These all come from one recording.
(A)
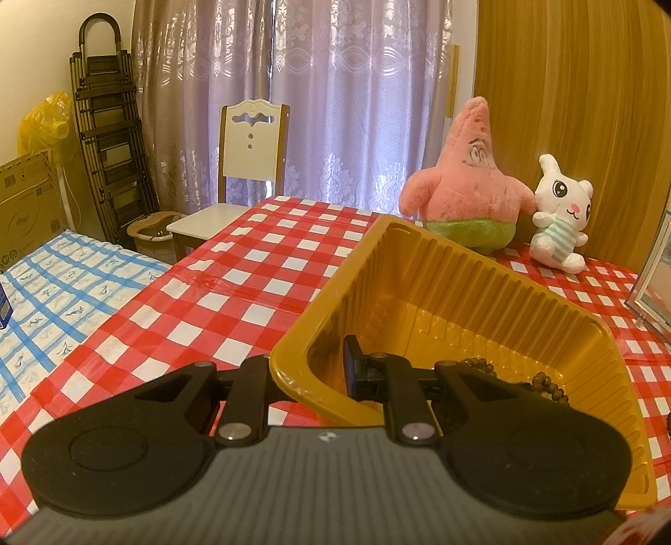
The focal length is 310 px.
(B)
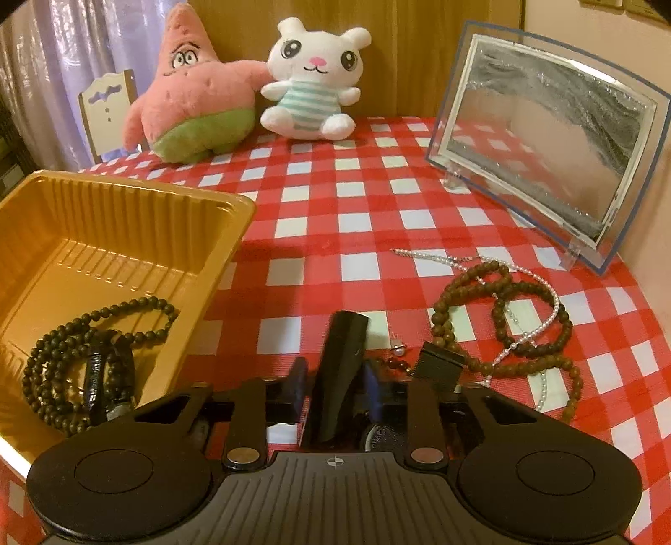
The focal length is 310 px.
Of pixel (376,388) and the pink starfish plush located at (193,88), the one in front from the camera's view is pixel (376,388).
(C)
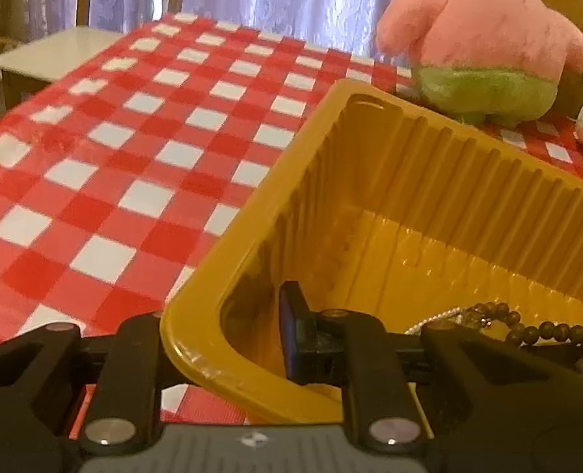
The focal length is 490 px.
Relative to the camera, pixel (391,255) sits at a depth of 26.3 cm.
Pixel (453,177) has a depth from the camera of 26.2 cm.
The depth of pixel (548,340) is 21.4 cm.
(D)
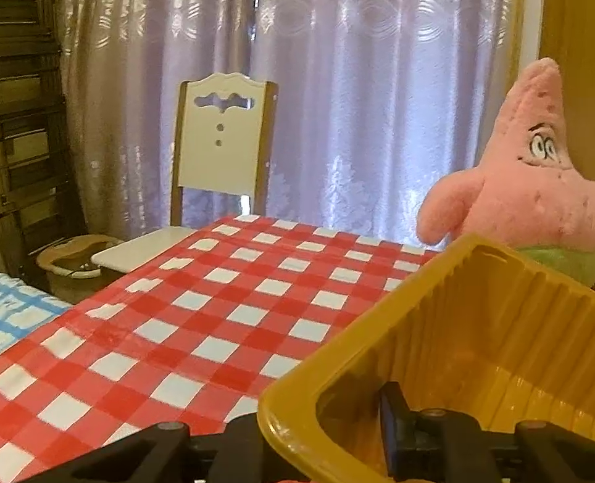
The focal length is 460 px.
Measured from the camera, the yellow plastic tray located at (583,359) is 21.3 cm away.
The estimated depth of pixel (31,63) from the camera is 169.3 cm.
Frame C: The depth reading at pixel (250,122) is 36.9 cm.
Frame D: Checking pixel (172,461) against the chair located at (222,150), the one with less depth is pixel (172,461).
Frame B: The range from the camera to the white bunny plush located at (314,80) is 31.5 cm.
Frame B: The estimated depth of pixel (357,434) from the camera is 12.2 cm.
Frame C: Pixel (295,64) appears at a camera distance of 46.9 cm.
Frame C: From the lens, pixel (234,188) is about 30.3 cm away.
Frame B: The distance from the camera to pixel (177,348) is 12.7 cm.
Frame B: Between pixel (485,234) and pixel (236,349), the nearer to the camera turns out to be pixel (236,349).
